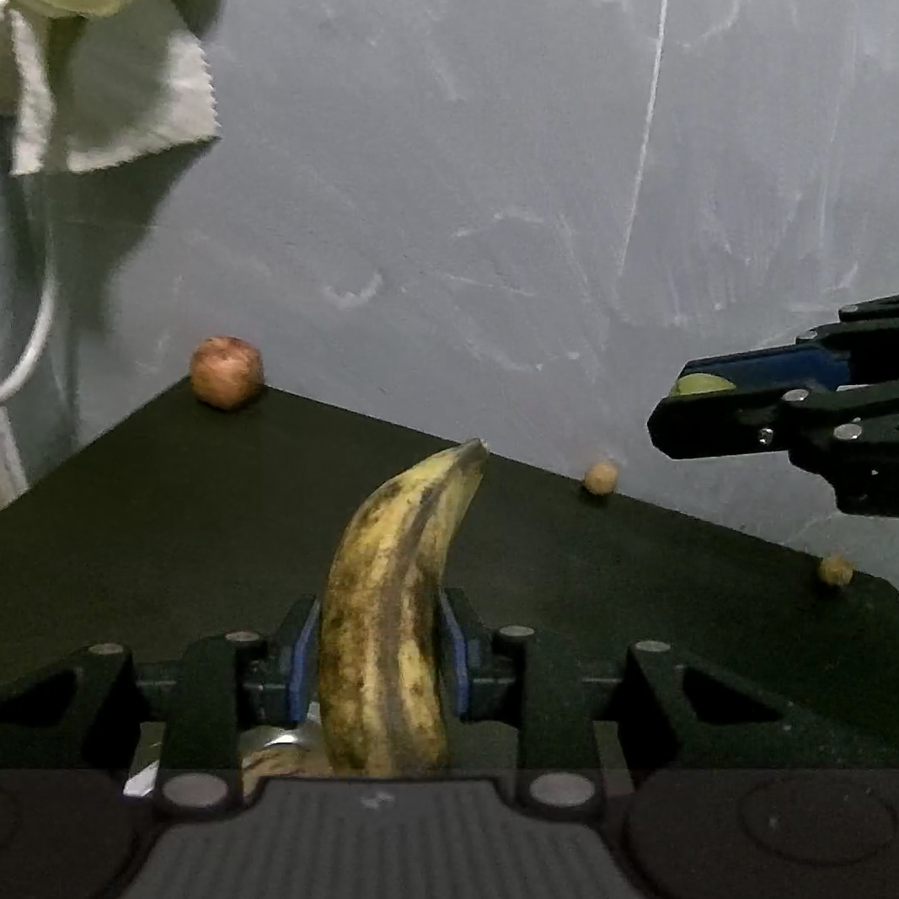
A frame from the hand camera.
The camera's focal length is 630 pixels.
Toward the small tan round fruit at (225, 365): does the spotted yellow banana go closer to the camera or farther from the camera? -> farther
Hey, quick question: would the small tan round fruit at (225, 365) be narrow enough for the gripper if the fingers open to 3 centimeters? Return a boolean. -> False
From the camera's view, to reach the spotted yellow banana, which way must the small tan round fruit at (225, 365) travel horizontally? -> right
Regarding the picture, is the small tan round fruit at (225, 365) down or up from the spotted yellow banana? -> up
